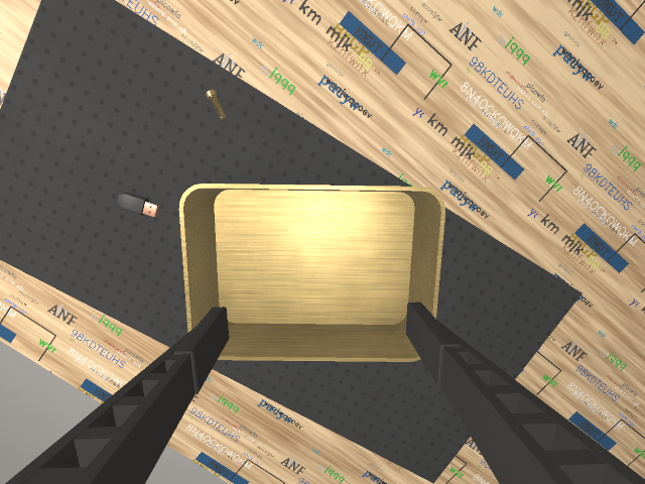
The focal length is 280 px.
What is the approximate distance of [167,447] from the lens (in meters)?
1.12

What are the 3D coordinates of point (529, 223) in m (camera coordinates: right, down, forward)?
(0.208, -0.019, 0.278)

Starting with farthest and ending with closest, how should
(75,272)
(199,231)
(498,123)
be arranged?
(75,272) > (498,123) > (199,231)

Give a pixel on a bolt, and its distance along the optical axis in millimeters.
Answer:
(213, 98), 250 millimeters

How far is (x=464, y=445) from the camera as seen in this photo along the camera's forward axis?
0.32 meters

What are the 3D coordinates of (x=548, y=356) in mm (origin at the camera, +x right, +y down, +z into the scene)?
(248, 125, 303)

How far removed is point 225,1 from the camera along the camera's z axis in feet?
0.80

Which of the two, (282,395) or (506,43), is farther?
(282,395)

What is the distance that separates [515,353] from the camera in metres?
0.30

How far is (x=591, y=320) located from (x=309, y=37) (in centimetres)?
40.4

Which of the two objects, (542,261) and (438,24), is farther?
(542,261)

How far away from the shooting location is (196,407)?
311 millimetres

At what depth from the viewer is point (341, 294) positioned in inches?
11.24

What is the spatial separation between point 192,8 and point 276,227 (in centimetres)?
20.6

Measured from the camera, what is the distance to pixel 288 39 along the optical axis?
249mm

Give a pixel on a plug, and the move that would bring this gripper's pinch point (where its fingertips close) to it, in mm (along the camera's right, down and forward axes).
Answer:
(137,205), offset (-174, -72, 136)

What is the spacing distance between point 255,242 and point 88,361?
0.23 meters

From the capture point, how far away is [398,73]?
10.02 inches

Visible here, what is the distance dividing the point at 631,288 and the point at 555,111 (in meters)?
0.20

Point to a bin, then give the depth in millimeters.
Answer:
(311, 267), 281 millimeters
